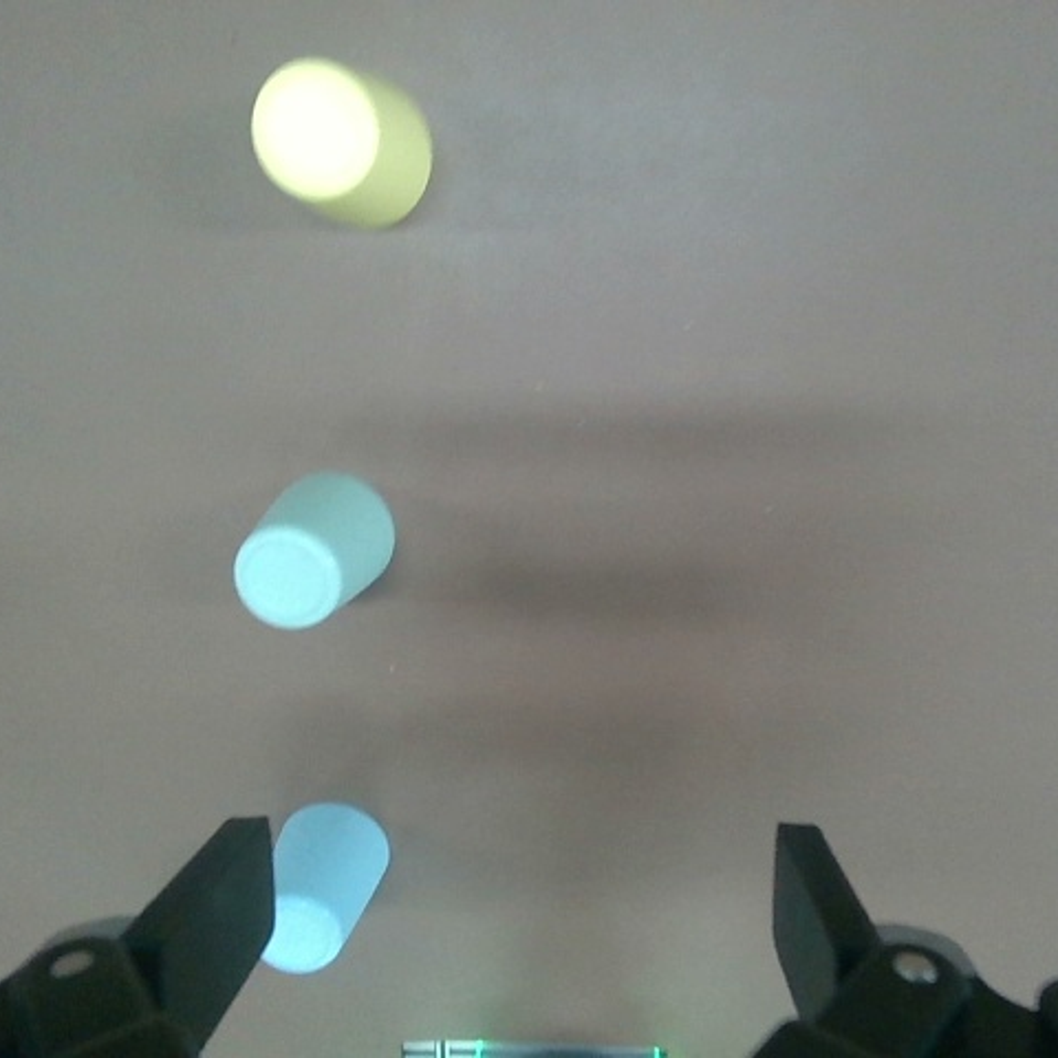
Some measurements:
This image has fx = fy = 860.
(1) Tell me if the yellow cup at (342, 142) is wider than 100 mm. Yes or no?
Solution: no
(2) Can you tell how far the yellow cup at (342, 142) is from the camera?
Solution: 376 mm
